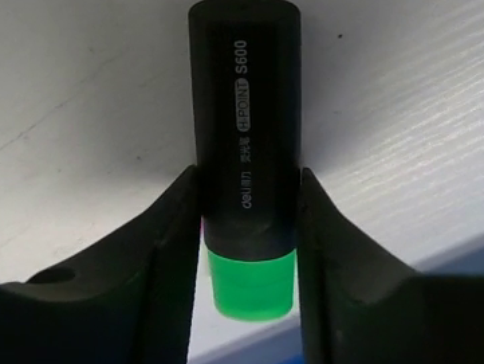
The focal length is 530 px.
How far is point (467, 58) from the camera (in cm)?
12.9
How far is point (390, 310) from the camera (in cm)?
4.4
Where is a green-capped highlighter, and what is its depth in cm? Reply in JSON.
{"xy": [243, 39], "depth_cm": 10.9}
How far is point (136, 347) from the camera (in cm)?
6.9
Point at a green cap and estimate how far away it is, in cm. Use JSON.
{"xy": [250, 290], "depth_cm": 14.9}
